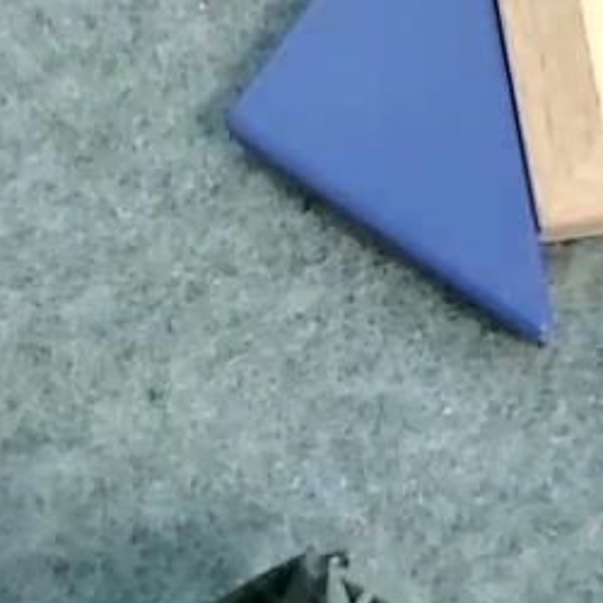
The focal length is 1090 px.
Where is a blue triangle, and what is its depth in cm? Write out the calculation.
Position in the image: (379, 104)
Opposite edges: (237, 136), (509, 86)
Size in pixels = sqrt((509 - 237)^2 + (136 - 86)^2) = 277 px
Physical size: about 3.3 cm
Depth = focal length * physical size / size in pixels = 1090 * 3.3 / 277 = 13.0 cm
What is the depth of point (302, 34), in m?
0.129
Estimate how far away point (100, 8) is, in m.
0.141
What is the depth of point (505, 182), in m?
0.126
